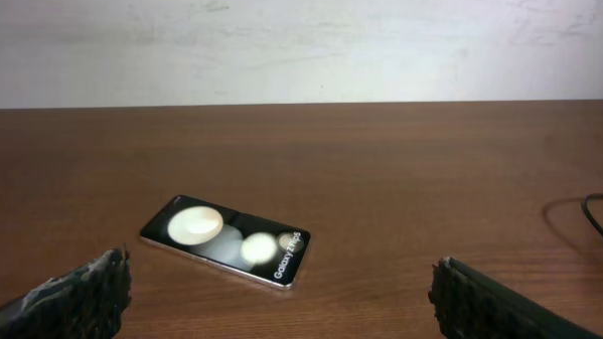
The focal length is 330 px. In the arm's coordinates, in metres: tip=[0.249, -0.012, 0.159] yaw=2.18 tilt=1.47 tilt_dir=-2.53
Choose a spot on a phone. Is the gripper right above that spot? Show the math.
Phone: at (232, 242)
Spot straight below the gripper: below the image
Offset right in the image ~ -0.053 m
Offset up in the image ~ 0.166 m
Image right, in the arm's axes = (cos(yaw), sin(yaw)) = (cos(2.18), sin(2.18)) = (-0.572, 0.820)
Image up, in the arm's axes = (-sin(yaw), cos(yaw)) = (-0.820, -0.572)
Move = offset right * image right + offset up * image up = -0.053 * (-0.572, 0.820) + 0.166 * (-0.820, -0.572) = (-0.106, -0.138) m
New position = tip + move = (0.249, -0.012) + (-0.106, -0.138) = (0.143, -0.150) m
Length of the move = sqrt((-0.106)**2 + (-0.138)**2) = 0.174 m
Lined up (within 0.02 m)? 0.174 >= 0.02, so no
